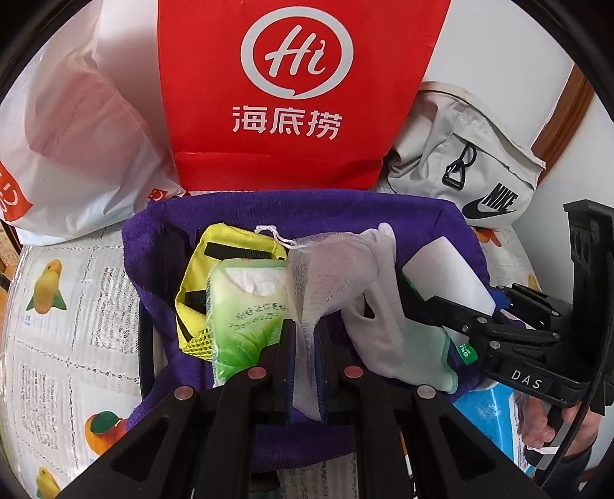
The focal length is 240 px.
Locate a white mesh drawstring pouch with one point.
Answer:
[326, 265]

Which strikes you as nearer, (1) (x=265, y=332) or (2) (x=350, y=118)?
(1) (x=265, y=332)

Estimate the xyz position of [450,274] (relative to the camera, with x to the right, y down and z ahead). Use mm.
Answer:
(119, 6, 164)

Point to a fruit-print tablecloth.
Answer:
[58,307]

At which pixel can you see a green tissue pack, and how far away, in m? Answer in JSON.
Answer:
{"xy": [246, 314], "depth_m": 0.124}

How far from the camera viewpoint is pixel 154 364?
0.130 m

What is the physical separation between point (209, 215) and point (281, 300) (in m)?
0.106

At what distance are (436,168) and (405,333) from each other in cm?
20.8

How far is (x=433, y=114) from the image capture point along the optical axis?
19.7 centimetres

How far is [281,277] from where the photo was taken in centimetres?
14.6

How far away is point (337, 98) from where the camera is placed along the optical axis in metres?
0.160

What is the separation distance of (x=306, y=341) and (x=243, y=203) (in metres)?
0.131

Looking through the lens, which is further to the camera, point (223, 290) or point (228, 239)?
point (228, 239)

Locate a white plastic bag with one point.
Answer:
(73, 146)

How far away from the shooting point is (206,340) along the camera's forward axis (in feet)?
0.445

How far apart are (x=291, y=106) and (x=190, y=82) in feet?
0.293

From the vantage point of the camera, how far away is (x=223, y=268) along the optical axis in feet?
0.447

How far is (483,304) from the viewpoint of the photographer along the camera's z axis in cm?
15.1

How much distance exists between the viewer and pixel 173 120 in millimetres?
160

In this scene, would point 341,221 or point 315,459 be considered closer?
point 315,459

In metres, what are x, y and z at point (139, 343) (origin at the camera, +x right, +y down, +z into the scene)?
(-0.108, 0.051, 0.122)

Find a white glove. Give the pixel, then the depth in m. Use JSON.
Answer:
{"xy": [380, 322], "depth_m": 0.146}

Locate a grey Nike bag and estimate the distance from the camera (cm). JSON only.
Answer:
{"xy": [464, 153], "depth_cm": 21.4}
